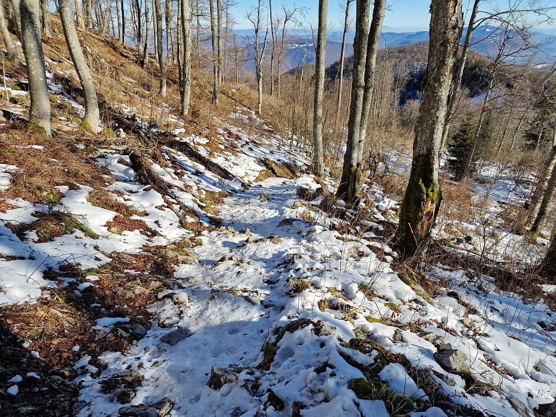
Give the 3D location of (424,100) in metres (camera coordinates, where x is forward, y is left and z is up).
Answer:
(4.37, -2.39, 1.75)

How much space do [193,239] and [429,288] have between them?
14.9 ft

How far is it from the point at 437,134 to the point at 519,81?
534 inches

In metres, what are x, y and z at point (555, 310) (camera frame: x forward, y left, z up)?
(4.32, -4.48, -1.65)

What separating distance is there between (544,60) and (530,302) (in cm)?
1738

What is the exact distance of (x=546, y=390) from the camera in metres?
2.60

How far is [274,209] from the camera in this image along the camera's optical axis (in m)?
7.59

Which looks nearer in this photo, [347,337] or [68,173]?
[347,337]

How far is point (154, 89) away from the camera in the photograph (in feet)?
55.0

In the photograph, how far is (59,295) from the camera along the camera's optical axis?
121 inches

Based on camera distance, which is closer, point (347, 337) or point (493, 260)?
point (347, 337)

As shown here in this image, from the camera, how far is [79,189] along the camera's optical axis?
5.36 metres

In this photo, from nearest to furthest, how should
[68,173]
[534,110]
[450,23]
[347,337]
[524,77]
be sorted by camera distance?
[347,337], [450,23], [68,173], [524,77], [534,110]

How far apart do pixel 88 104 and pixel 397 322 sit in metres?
9.25

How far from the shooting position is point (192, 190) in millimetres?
7930

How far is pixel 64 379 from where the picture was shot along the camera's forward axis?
235 cm

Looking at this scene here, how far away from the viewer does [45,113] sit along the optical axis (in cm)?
638

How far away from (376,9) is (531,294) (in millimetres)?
7015

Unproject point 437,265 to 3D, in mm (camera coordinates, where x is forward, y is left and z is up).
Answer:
(5531, -3300, -1177)

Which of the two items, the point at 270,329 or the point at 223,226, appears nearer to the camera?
the point at 270,329

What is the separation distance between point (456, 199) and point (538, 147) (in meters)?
23.2

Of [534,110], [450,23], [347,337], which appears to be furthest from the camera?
[534,110]

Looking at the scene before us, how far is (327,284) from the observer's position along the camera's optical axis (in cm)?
394
